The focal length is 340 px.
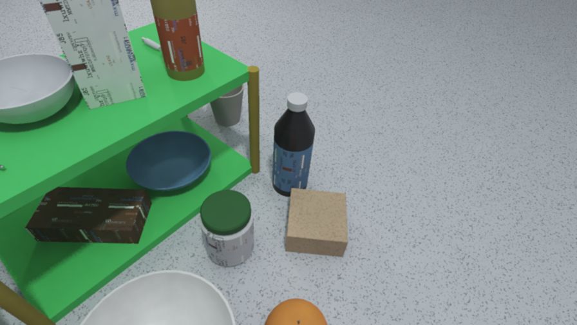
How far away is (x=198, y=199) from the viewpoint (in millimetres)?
579

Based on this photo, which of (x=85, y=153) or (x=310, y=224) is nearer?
(x=85, y=153)

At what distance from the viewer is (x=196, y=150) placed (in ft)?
2.094

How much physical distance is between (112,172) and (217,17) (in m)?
0.695

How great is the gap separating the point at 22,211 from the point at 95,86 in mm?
300

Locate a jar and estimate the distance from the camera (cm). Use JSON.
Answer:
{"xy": [227, 227], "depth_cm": 44.6}

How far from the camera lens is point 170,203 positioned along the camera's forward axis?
0.570m

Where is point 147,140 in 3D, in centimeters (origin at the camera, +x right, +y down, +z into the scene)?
(-26.0, -4.1, 62.4)

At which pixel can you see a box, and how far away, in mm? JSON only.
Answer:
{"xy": [91, 215], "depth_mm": 501}

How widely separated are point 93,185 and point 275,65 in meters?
0.539

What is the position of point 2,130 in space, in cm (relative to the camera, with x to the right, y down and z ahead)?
(-31.8, -3.5, 37.7)

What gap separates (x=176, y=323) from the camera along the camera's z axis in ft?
1.481

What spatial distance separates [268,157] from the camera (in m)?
0.679

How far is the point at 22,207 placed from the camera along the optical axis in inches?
21.54

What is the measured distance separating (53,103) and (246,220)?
259 millimetres

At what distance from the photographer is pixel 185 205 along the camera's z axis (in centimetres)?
56.9

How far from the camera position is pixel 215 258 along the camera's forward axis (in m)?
0.502

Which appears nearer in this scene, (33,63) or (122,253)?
(33,63)

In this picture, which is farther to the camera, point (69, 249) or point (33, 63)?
point (69, 249)

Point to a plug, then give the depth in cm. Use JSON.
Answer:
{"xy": [151, 44], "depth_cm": 50.9}
